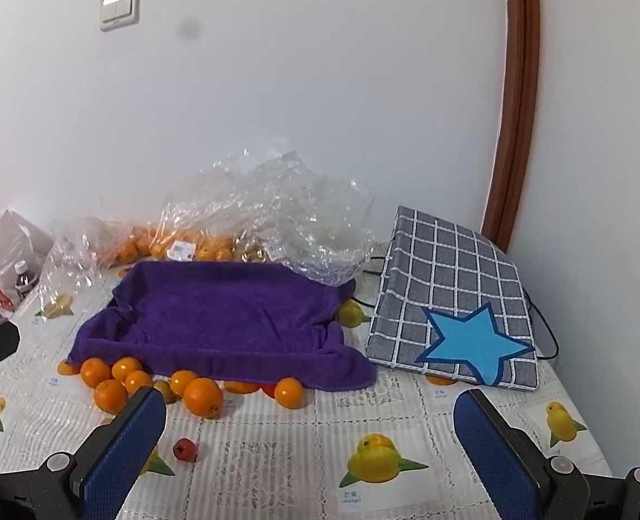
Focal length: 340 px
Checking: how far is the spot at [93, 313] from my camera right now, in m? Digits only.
0.458
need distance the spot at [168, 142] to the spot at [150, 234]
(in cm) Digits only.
19.1
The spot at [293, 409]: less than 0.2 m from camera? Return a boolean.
false
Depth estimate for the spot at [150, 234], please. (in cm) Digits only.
62.7
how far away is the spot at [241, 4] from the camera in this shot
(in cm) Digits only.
49.5
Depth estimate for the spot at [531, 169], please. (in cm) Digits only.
59.1
